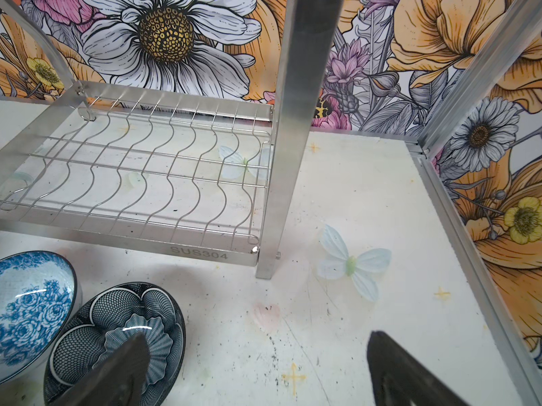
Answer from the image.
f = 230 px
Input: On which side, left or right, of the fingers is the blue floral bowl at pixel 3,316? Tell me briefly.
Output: Left for the blue floral bowl at pixel 3,316.
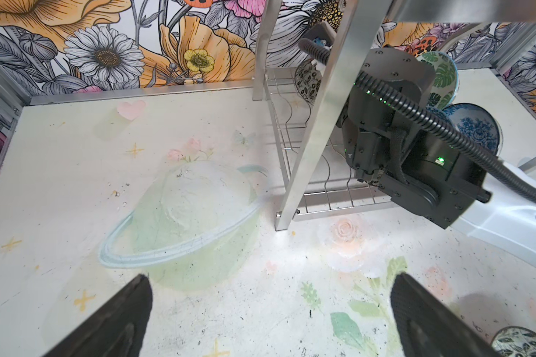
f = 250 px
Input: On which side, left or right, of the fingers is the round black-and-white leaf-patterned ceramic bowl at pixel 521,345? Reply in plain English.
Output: Right for the round black-and-white leaf-patterned ceramic bowl at pixel 521,345.
